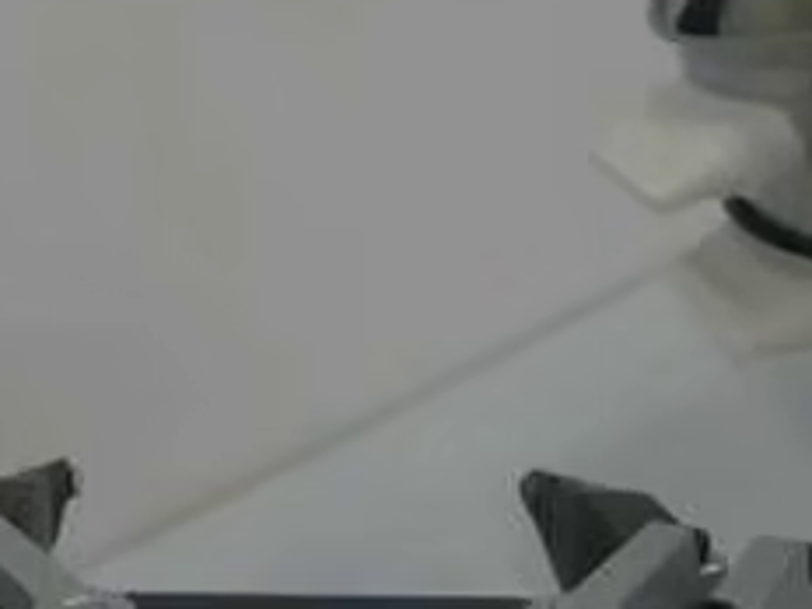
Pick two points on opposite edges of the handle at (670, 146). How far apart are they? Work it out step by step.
Real size ≈ 6.0 cm
Edge pixels: (602, 165), (784, 115)
Size in pixels = sqrt((784 - 602)^2 + (165 - 115)^2) = 189 px
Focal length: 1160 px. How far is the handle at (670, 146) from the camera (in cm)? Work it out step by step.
Distance = focal length * real size / size in pixels = 1160 * 6.0 / 189 = 36.8 cm
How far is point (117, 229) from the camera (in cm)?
70.7
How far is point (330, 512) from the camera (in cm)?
66.3
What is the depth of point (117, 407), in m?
0.734
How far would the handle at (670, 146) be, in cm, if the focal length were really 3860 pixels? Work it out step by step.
Distance = focal length * real size / size in pixels = 3860 * 6.0 / 189 = 122.5 cm
